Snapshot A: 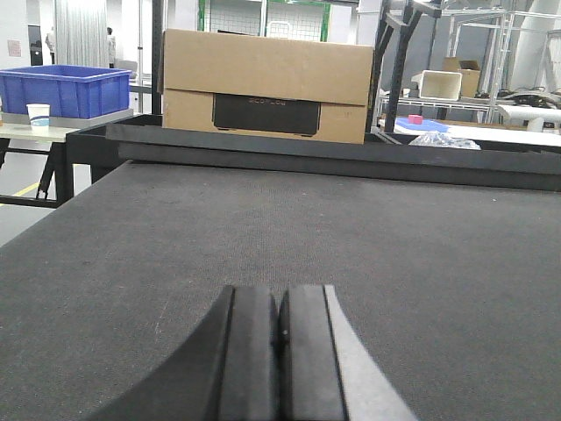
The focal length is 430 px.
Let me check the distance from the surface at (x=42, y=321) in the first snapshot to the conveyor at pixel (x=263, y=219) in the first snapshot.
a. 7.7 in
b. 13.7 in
b

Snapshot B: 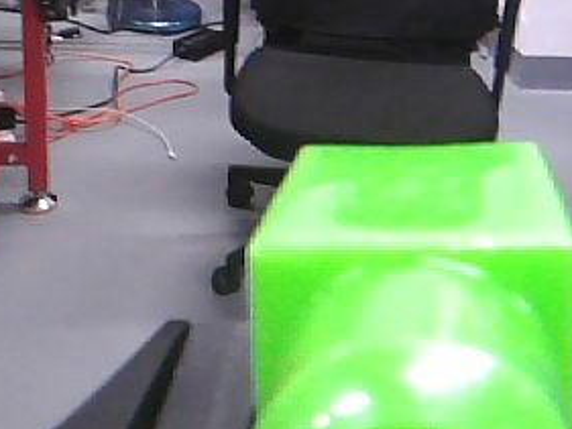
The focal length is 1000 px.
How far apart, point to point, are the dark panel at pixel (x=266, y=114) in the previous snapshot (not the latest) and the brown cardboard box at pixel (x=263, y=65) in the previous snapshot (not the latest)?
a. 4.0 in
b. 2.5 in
a

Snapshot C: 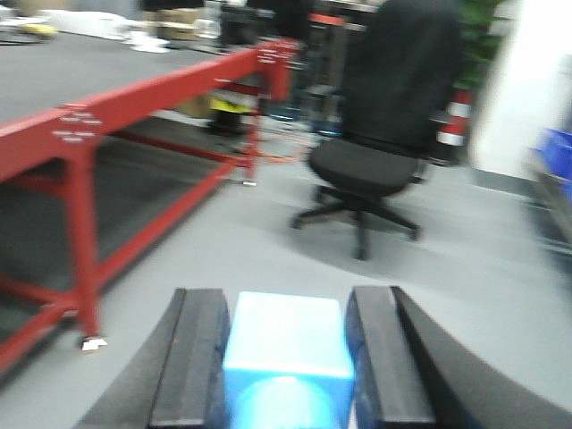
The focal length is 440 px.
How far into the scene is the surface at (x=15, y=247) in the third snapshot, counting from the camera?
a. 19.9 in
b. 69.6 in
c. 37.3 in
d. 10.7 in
b

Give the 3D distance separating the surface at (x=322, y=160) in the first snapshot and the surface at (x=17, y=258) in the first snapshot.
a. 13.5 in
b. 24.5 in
b

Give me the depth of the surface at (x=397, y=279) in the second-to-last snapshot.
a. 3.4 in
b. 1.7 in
a

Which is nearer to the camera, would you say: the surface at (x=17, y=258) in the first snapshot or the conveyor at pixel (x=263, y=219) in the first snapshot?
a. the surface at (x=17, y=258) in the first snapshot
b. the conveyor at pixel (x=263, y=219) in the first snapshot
a

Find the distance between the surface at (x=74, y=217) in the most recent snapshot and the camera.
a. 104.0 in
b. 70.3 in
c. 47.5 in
c

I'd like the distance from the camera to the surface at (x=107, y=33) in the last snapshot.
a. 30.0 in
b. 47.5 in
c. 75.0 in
c

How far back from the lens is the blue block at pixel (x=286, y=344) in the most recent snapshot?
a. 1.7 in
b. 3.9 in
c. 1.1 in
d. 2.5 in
b

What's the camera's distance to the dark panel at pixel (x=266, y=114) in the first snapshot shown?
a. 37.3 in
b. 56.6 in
a

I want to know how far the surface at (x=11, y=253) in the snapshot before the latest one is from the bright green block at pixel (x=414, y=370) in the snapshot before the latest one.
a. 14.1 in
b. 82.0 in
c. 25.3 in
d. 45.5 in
b

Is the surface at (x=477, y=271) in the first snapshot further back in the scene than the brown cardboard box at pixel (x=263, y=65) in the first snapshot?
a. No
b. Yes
a

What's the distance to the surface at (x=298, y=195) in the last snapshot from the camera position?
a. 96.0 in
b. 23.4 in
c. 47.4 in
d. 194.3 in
a

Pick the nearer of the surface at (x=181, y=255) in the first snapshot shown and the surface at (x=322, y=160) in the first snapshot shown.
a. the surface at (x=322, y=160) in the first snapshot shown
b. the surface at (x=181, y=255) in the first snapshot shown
b

